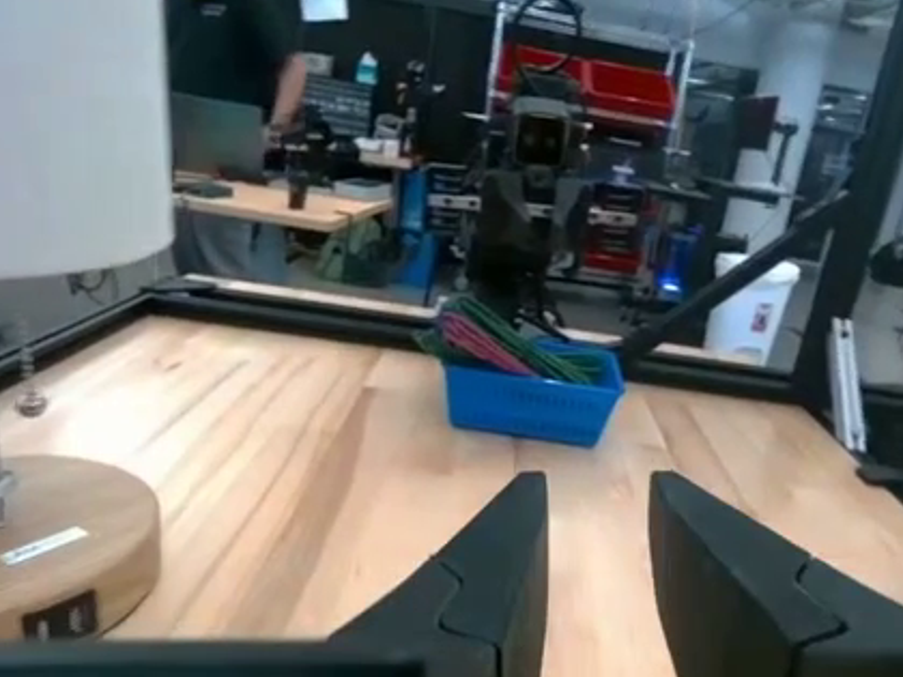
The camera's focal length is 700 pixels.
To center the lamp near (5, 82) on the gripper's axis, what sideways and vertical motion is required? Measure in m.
Left: 0.178 m / up: 0.071 m.

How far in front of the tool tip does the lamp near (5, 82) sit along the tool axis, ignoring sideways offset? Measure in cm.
~13.8 cm.

